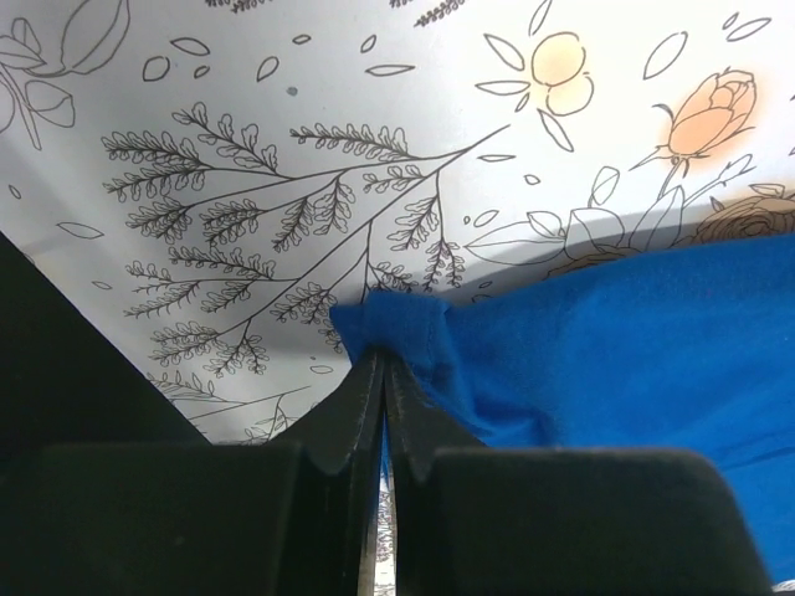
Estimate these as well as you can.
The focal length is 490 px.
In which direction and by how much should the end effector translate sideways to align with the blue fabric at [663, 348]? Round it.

Best guess: 0.08 m right.

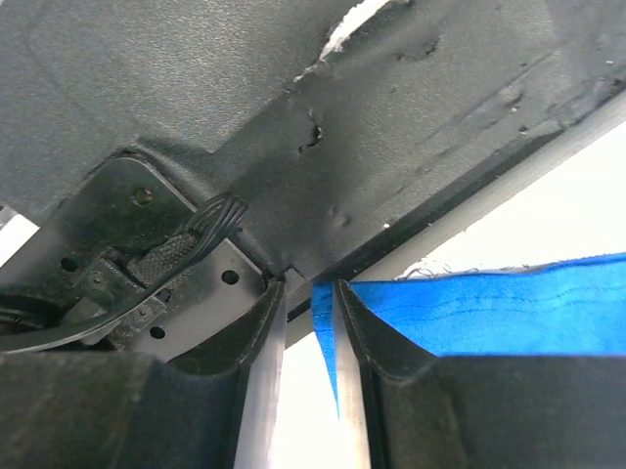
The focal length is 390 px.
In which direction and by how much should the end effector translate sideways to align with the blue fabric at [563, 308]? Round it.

Best guess: 0.10 m right.

